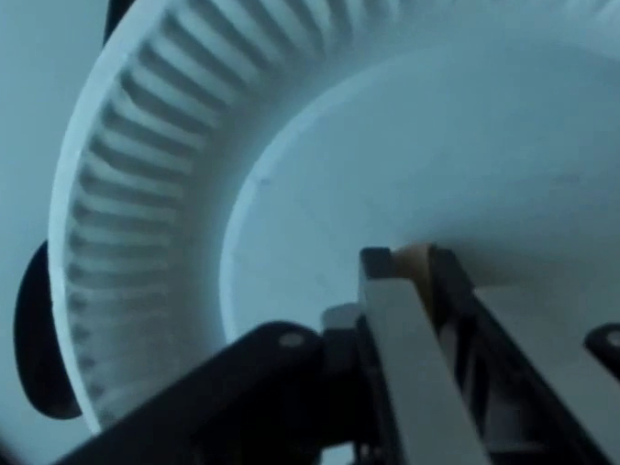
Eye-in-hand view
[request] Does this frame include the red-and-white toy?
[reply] No.
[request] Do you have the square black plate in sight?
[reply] No.
[request] What's the distance from my viewpoint to the spot at (345, 23)? Give it in cm. Just the number.
[reply] 14.7
